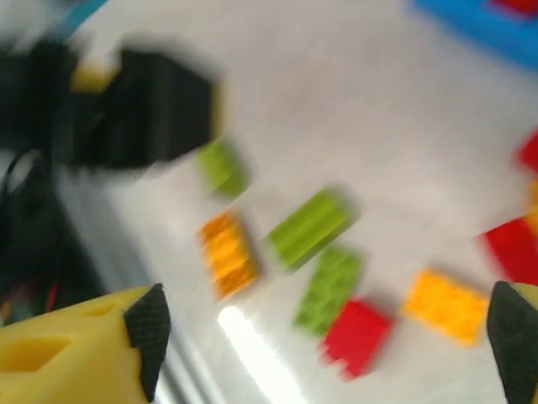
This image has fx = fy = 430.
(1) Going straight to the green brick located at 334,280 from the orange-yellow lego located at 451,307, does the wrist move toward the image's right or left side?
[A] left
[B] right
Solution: [A]
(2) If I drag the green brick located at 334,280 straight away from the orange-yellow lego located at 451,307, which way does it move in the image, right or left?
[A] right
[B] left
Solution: [B]
